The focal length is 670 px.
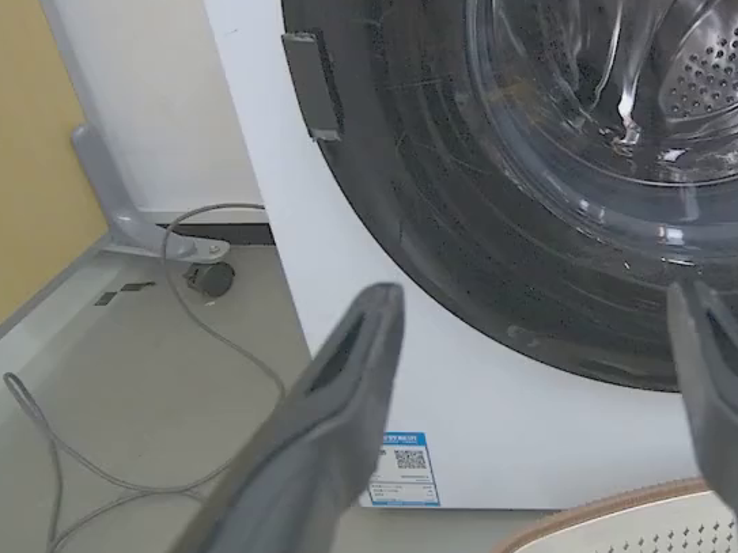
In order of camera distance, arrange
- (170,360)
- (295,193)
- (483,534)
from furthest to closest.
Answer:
(170,360), (483,534), (295,193)

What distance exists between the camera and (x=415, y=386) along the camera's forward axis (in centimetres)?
55.9

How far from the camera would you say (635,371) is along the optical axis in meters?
0.449

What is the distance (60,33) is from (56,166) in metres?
0.191

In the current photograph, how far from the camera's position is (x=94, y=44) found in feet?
3.524

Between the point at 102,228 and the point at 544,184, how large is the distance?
35.22 inches

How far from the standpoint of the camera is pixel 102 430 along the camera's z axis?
0.926 meters

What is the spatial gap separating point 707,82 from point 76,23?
3.095 ft

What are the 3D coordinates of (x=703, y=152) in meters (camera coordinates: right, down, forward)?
(0.227, -0.086, 0.422)

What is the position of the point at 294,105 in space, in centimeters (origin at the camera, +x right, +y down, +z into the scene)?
(-4.5, -10.7, 43.8)

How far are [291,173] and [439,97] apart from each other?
0.382 ft

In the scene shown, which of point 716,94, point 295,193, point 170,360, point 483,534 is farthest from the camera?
point 170,360

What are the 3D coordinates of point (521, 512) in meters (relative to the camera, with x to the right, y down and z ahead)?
(0.148, 0.239, 0.655)

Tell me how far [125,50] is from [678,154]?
0.881 meters

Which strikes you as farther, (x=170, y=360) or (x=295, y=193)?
(x=170, y=360)

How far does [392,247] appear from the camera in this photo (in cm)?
44.9

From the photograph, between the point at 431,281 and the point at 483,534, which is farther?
the point at 483,534

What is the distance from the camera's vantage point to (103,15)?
1044mm

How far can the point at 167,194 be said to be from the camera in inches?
47.52

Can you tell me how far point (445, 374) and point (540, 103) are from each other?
23.3cm

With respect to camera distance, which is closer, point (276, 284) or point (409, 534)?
point (409, 534)

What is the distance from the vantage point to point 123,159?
1.184 meters

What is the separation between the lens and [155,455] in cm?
86.5
